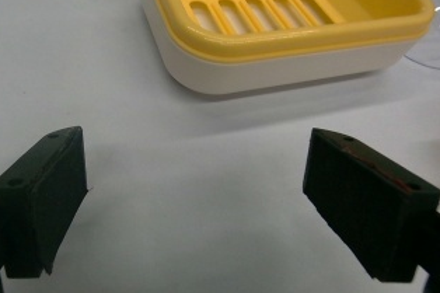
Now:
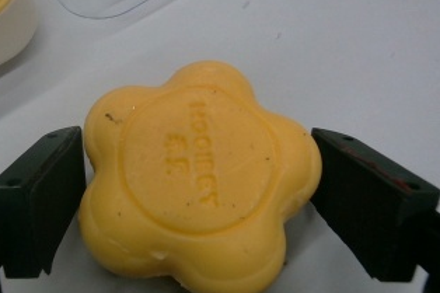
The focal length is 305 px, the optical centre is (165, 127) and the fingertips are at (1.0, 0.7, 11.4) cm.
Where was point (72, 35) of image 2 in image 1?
[405, 71]
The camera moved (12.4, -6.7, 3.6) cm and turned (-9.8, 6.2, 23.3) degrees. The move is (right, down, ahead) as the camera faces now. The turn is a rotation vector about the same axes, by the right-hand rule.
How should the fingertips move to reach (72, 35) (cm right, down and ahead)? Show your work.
In image 1: (405, 71)
Lens distortion: small
Corrected for the turn = (405, 71) rotated by (9.8, -6.2, -23.3) degrees = (320, -64)
Parallax in x = 320 - 72 = 248 px
Pixels from centre = 320 - 165 = 155 px
Depth = (focal length · move right - pixels from centre · move ahead) / parallax = (305 · 12.4 - 155 · 3.6) / 248 = (3782 - 558) / 248 = 3224 / 248 = 13.0 cm
Right of the camera = (x - centre x) · depth / focal length = (72 - 165) · 13.0 / 305 = -4.0 cm
Down from the camera = (y - centre y) · depth / focal length = (35 - 127) · 13.0 / 305 = -3.9 cm
Offset = (right, down, depth) - fingertips = (-4.0, -3.9, 13.0) - (1.0, 0.7, 11.4) = (-5.0, -4.6, 1.6) cm
Between the fingers? no
